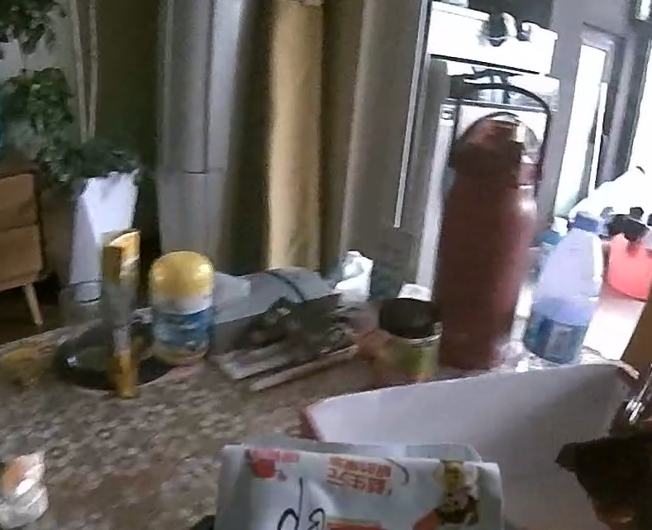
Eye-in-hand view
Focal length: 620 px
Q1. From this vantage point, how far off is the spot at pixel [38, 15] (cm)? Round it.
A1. 149

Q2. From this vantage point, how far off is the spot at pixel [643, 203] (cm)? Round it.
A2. 255

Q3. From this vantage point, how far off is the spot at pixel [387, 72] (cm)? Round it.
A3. 165

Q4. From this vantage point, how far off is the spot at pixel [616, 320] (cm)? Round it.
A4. 215

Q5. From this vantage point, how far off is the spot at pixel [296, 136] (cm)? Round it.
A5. 174

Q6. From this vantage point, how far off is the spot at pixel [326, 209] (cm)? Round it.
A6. 184

